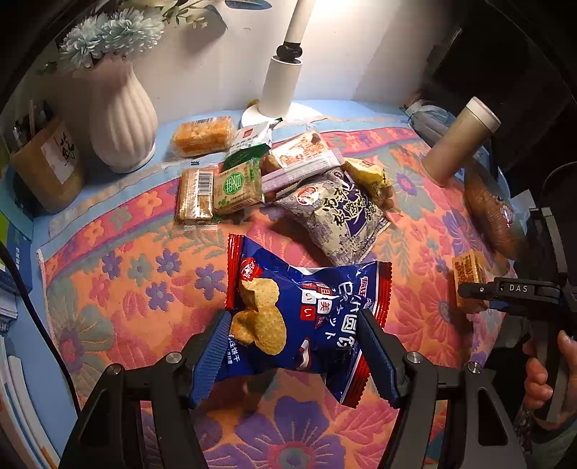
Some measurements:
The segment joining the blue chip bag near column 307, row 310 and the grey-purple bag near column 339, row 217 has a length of 0.121 m.
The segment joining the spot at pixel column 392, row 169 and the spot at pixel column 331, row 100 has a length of 0.241 m.
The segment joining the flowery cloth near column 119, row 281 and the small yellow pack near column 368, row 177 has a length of 0.273 m.
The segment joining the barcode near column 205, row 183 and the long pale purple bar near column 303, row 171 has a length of 0.102 m.
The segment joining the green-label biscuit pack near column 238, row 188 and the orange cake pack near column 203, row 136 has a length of 0.104 m.
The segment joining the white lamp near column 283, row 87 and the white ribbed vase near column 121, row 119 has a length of 0.222 m.
